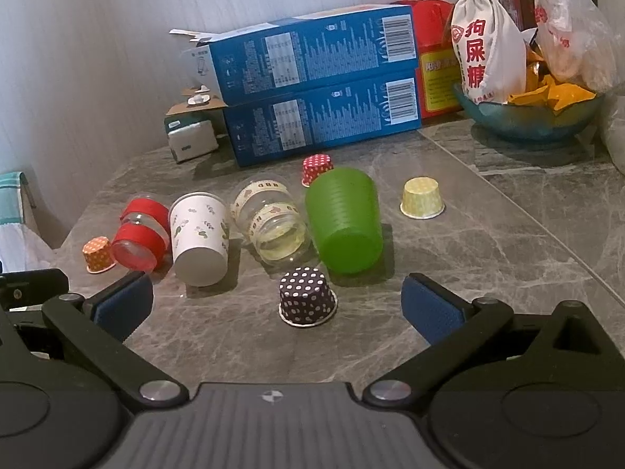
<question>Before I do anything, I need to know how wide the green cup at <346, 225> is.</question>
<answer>It measures about 2.6 inches.</answer>
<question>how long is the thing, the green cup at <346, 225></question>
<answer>About 4.2 inches, I think.</answer>
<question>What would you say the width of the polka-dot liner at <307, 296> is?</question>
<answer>Looks like 1.9 inches.</answer>
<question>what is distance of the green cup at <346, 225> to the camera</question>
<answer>Around 12.9 inches.</answer>
